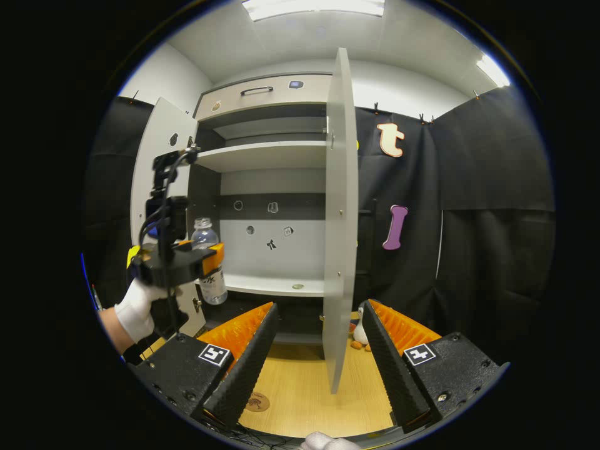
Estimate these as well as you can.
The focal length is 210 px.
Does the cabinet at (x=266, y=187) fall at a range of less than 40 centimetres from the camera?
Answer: No
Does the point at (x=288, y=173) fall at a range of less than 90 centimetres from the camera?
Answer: Yes
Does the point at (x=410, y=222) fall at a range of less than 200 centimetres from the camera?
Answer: Yes
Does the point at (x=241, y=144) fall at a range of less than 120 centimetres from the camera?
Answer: Yes
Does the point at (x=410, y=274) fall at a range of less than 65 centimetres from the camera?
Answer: No
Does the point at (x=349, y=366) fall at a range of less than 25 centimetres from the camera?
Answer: No
